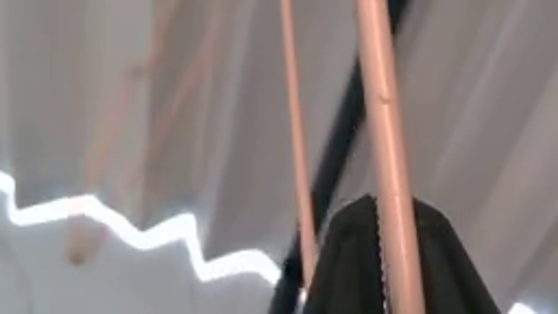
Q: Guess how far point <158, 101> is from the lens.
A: about 1.231m
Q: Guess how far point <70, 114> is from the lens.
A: about 1.312m
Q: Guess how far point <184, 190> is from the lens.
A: about 1.400m
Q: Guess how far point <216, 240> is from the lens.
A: about 1.425m
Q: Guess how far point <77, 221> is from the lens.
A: about 1.439m
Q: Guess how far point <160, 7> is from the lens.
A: about 1.091m
